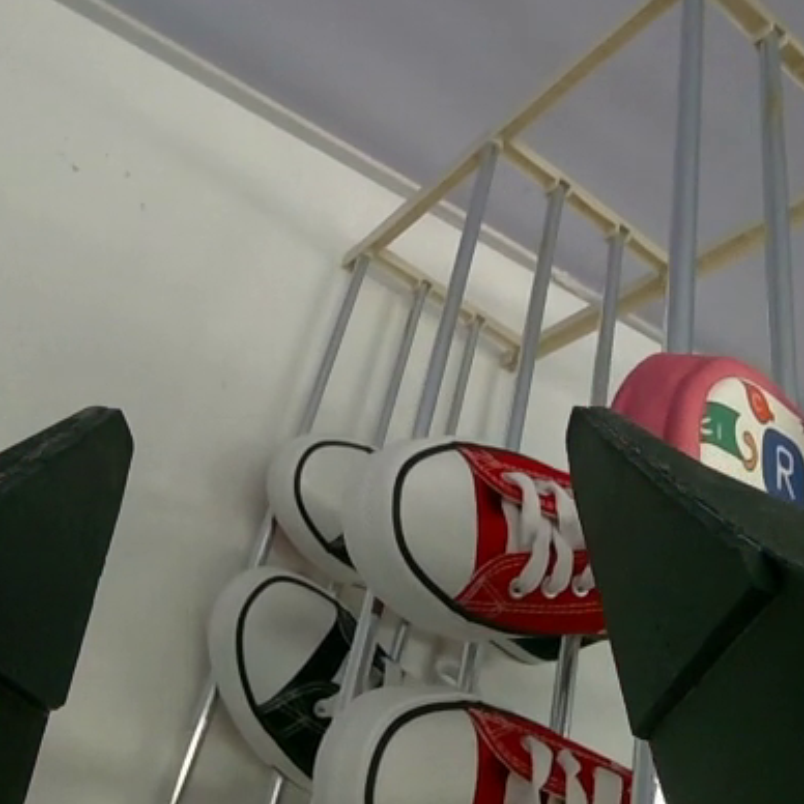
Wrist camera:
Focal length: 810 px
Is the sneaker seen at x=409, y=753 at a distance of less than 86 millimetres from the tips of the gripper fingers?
No.
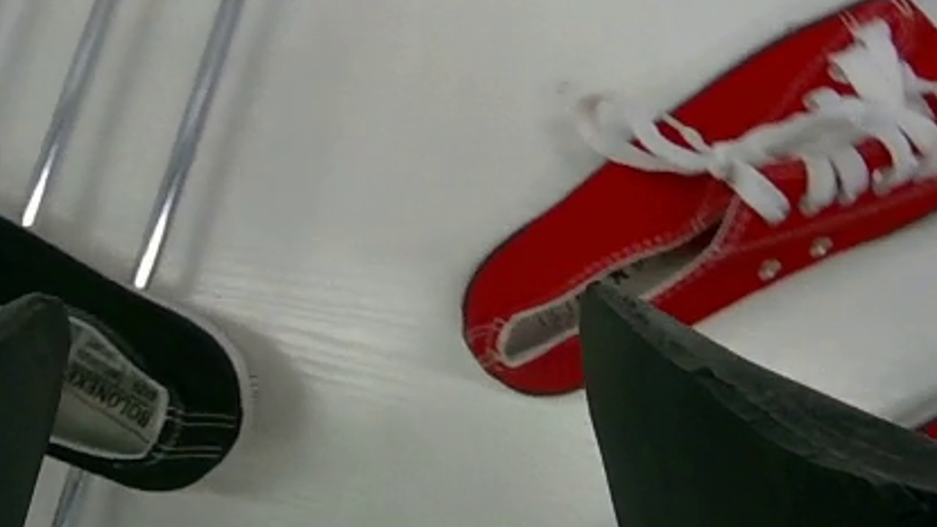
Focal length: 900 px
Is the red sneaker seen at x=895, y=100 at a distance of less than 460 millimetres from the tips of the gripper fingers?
Yes.
